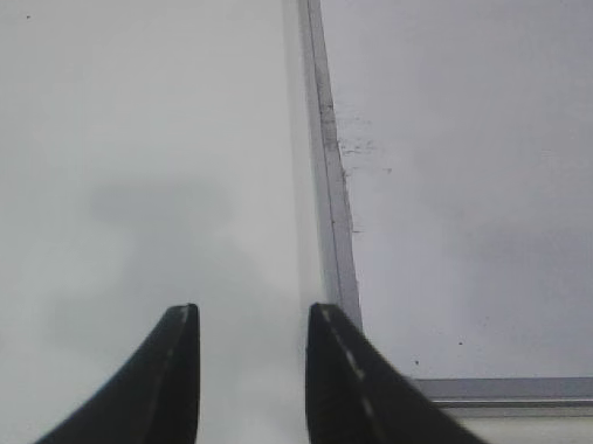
Query: Would the gripper have to move left or right to meet the board at pixel (475,167)?
Result: right
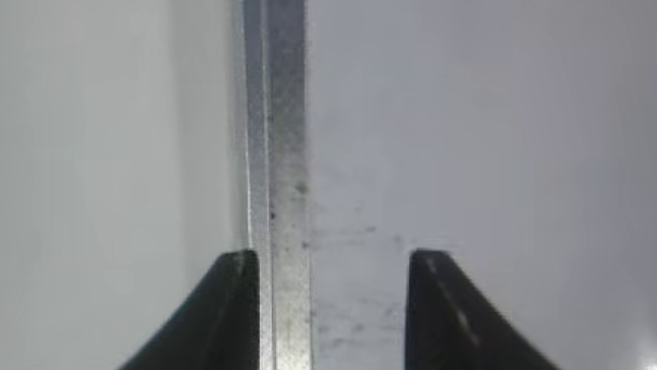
Query: Would the gripper have to move left or right to meet the frame rail at pixel (272,76)?
Result: left
